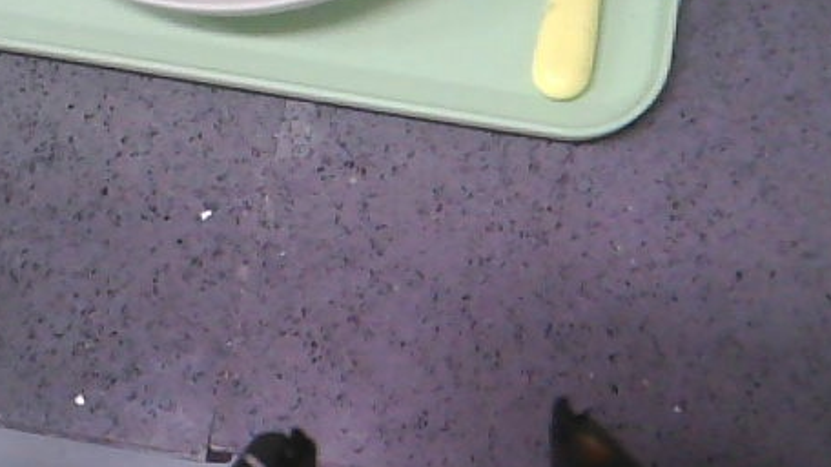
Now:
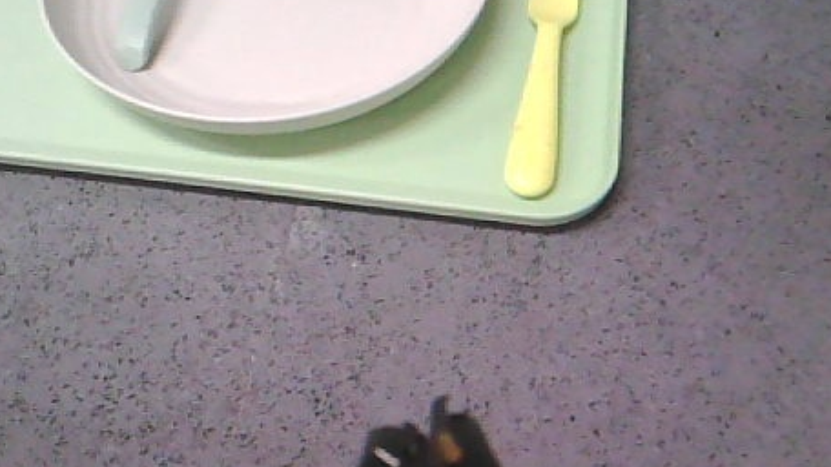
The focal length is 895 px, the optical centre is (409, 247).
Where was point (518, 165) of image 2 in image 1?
[549, 57]
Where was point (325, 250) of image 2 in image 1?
[319, 161]
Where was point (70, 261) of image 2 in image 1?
[30, 167]
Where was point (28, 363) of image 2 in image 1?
out of view
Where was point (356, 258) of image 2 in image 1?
[355, 171]
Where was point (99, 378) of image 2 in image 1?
[76, 312]
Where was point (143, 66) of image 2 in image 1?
out of view
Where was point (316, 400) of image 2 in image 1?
[312, 344]
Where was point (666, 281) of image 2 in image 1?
[709, 209]
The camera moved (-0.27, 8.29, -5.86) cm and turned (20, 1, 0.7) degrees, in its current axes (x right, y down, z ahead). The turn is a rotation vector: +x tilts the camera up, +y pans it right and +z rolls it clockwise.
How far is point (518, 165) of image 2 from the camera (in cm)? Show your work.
In image 1: (549, 57)
Lens distortion: small
Corrected for the turn = (549, 57) rotated by (-20, -1, -0.7) degrees = (531, 372)
Shift in y = 372 - 165 = 207 px
Pixels from centre = 372 - 247 = 125 px
Depth = (focal length · move down - pixels from centre · move ahead) / shift = (895 · 8.29 - 125 · (-5.86)) / 207 = (7419.55 - (-732.5)) / 207 = 8152.05 / 207 = 39.4 cm
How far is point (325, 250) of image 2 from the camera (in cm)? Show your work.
In image 1: (319, 161)
Lens distortion: small
Corrected for the turn = (319, 161) rotated by (-20, -1, -0.7) degrees = (301, 480)
Shift in y = 480 - 250 = 230 px
Pixels from centre = 480 - 247 = 233 px
Depth = (focal length · move down - pixels from centre · move ahead) / shift = (895 · 8.29 - 233 · (-5.86)) / 230 = (7419.55 - (-1365.38)) / 230 = 8784.93 / 230 = 38.2 cm
